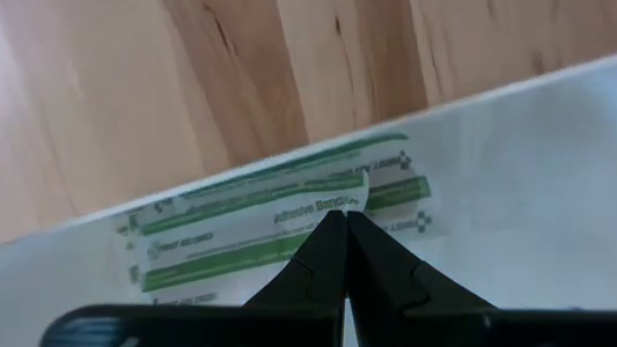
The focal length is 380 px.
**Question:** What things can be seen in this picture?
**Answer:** Wrapped adhesive bandages, a whitish surface or container, a wooden surface and a black gripper.

**Question:** Depth estimate for pixel (x=608, y=147), please. [inches] Digits only.
**Answer:** 4.8

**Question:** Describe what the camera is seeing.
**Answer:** A black gripper is reaching down over white and green wrapped adhesive bandages, which lie on a smooth whitish surface or in a shallow whitish container. A wooden surface with light and darker brown strips runs along the top of the view. The picture is somewhat blurry.

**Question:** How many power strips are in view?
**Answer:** There are no power strips in view.

